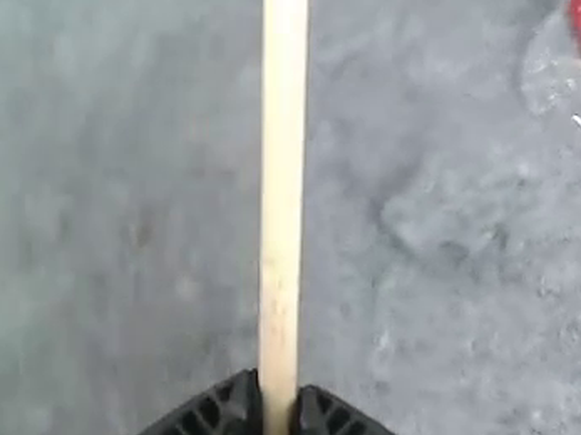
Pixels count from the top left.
point (534, 353) depth from viewpoint ... 9.1 inches
depth of point (320, 378) ... 8.2 inches
point (282, 372) vs point (144, 425) nearer ... point (282, 372)
point (282, 372) / point (81, 25) distance ... 6.2 inches
closer one (point (138, 337), point (81, 25)) ... point (138, 337)
point (514, 432) depth ... 8.5 inches
point-to-point distance point (320, 378)–point (144, 425) ... 1.9 inches
estimated 3D distance, point (534, 353) to point (514, 432) ... 1.1 inches
